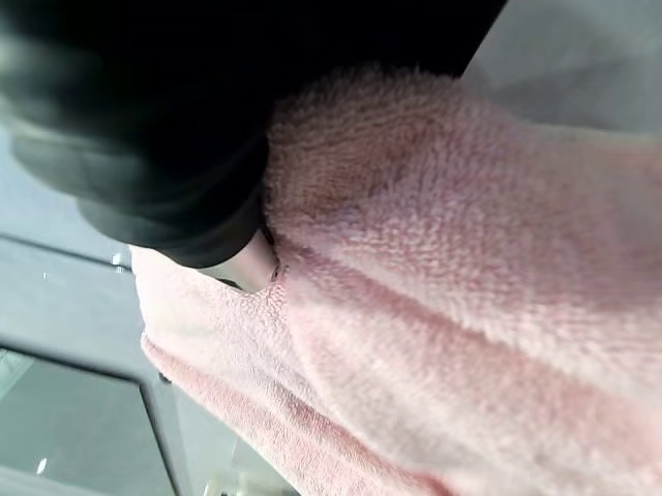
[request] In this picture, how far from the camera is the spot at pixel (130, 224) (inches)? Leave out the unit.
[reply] 2.4
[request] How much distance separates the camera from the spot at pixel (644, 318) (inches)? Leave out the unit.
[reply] 4.1
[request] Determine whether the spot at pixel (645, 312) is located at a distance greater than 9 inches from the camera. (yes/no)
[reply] No
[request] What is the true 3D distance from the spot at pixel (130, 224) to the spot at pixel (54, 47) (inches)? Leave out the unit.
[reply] 1.2
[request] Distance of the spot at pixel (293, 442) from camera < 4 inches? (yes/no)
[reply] No
